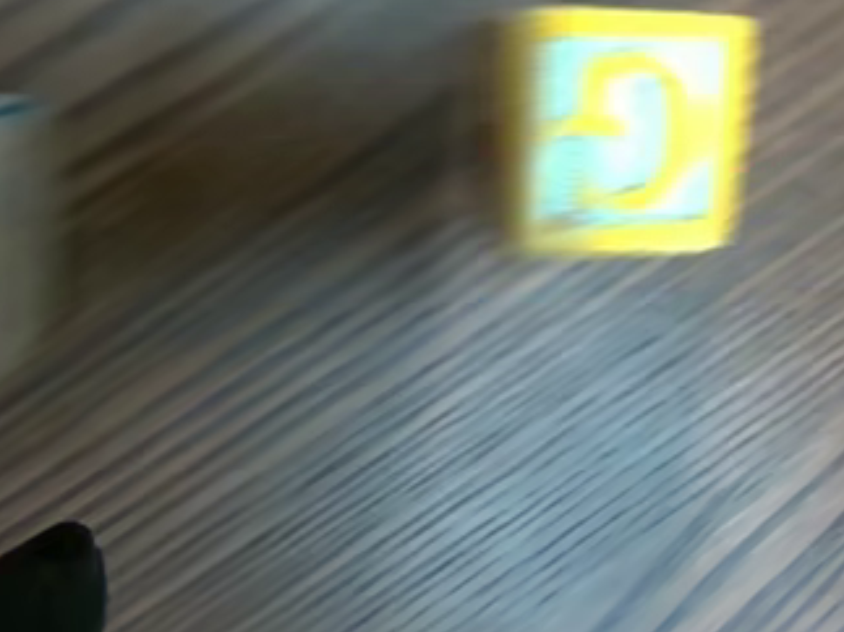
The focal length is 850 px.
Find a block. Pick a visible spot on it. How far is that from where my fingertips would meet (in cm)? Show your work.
Where the fingertips would meet: at (472, 573), depth ≈ 9.5 cm
Block: at (631, 79), depth ≈ 9.9 cm
Ahead = object depth - fingertip depth = 9.9 - 9.5 = 0.4 cm
Right of the fingertips ≈ 1.8 cm
Down from the fingertips ≈ -5.6 cm
Distance = √(ahead² + right² + down²) = √(0.4² + 1.8² + (-5.6)²) = 5.9 cm
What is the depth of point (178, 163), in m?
0.119
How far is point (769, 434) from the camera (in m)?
0.154
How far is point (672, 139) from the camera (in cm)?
10.2
